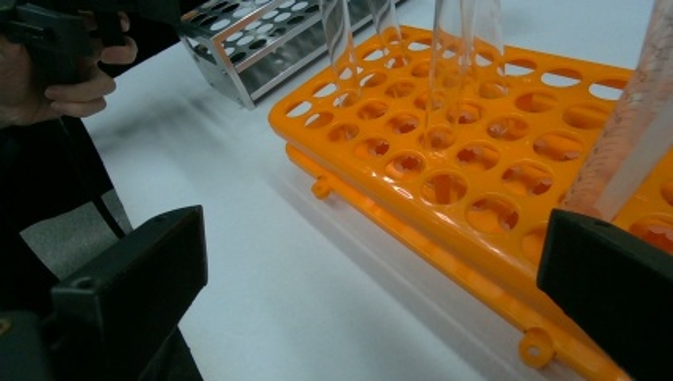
Prompt: How far from the camera would you say the spot at pixel 554,351 is? In m, please.
Response: Along the camera's viewing axis, the spot at pixel 554,351 is 0.122 m out.

Prompt: How far is the spot at pixel 446,108 from the spot at pixel 476,110? In m, please.
Response: Taking depth into account, the spot at pixel 446,108 and the spot at pixel 476,110 are 0.016 m apart.

Prompt: Which one is closer to the lens, the spot at pixel 326,180 or the spot at pixel 453,165, in this image?
Response: From the camera's viewpoint, the closer of the spot at pixel 326,180 and the spot at pixel 453,165 is the spot at pixel 453,165.

Prompt: Distance from the spot at pixel 554,351 to the spot at pixel 92,76? In m, please.
Response: Measured in 3D, the distance from the spot at pixel 92,76 to the spot at pixel 554,351 is 0.389 m.

